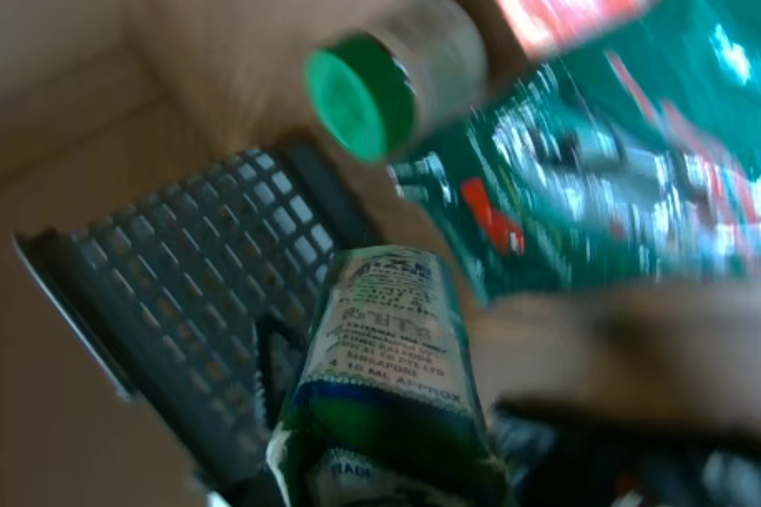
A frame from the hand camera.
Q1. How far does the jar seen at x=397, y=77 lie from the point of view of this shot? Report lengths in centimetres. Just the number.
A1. 27.0

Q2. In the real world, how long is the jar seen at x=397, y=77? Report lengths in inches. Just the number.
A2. 4.0

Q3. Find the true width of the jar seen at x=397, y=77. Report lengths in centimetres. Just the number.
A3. 6.3

